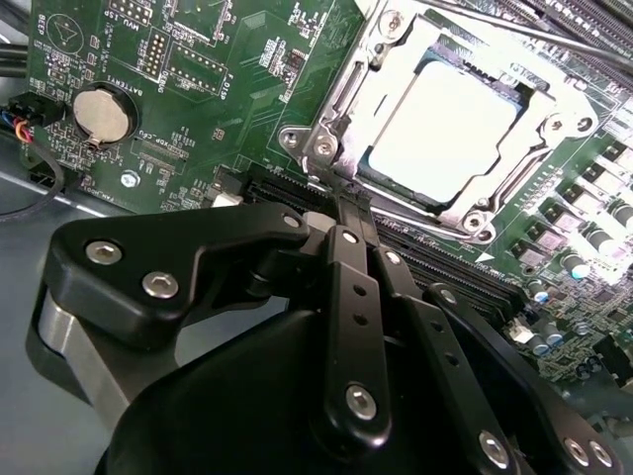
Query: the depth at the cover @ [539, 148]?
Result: 5.7 inches.
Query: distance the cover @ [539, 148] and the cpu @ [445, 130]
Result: 1.5 inches.
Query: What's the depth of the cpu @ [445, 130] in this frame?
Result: 5.5 inches.
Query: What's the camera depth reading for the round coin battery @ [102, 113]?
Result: 5.6 inches.
